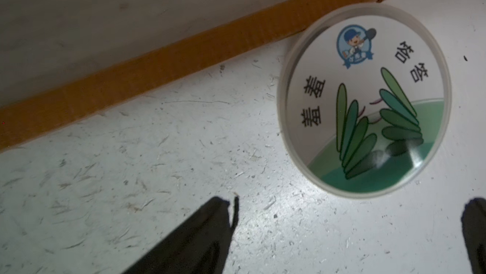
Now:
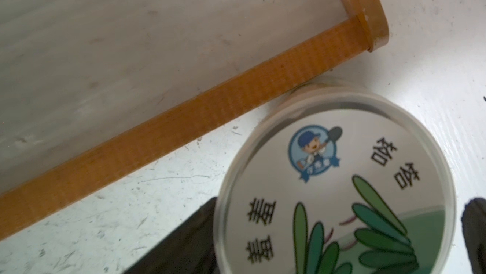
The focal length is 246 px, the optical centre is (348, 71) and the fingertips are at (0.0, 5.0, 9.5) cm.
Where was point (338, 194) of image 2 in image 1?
[370, 80]
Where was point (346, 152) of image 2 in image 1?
[377, 49]
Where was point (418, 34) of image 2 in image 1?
out of view
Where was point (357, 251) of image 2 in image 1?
[381, 125]
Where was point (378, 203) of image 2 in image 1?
[398, 91]
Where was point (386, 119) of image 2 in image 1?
[408, 28]
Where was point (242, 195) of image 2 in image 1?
[300, 73]
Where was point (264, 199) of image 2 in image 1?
[317, 78]
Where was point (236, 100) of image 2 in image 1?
[267, 28]
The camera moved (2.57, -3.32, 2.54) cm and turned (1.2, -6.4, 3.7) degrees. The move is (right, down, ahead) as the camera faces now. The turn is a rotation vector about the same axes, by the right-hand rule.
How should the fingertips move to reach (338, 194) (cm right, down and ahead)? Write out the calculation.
In image 1: (370, 80)
Lens distortion: small
Corrected for the turn = (370, 80) rotated by (-1.2, 6.4, -3.7) degrees = (399, 83)
Parallax in y = 83 − 194 = -111 px
Pixels from centre = 83 − 71 = 12 px
Depth = (focal length × move down − pixels from centre × move ahead) ÷ parallax = (246 × (-3.32) − 12 × 2.54) ÷ (-111) = (-816.72 − 30.48) ÷ (-111) = -847.2 ÷ (-111) = 7.6 cm
Right of the camera ≈ -0.3 cm
Down from the camera ≈ 3.6 cm
From the fingertips = (right, down, depth) − fingertips = (-0.3, 3.6, 7.6) − (0.0, 5.0, 9.5) = (-0.3, -1.4, -1.9) cm
Between the fingers? no
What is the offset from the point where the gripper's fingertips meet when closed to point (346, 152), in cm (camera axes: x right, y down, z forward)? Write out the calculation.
In image 1: (377, 49)
Lens distortion: small
Corrected for the turn = (377, 49) rotated by (-1.2, 6.4, -3.7) degrees = (404, 51)
Parallax in y = 51 − 152 = -101 px
Pixels from centre = 51 − 71 = -20 px
Depth = (focal length × move down − pixels from centre × move ahead) ÷ parallax = (246 × (-3.32) − (-20) × 2.54) ÷ (-101) = (-816.72 − (-50.8)) ÷ (-101) = -765.92 ÷ (-101) = 7.6 cm
Right of the camera = (x − centre x) × depth ÷ focal length = (346 − 348) × 7.6 ÷ 246 = -0.1 cm
Down from the camera = (y − centre y) × depth ÷ focal length = (152 − 71) × 7.6 ÷ 246 = 2.5 cm
From the fingertips = (right, down, depth) − fingertips = (-0.1, 2.5, 7.6) − (0.0, 5.0, 9.5) = (-0.1, -2.5, -1.9) cm
Between the fingers? no
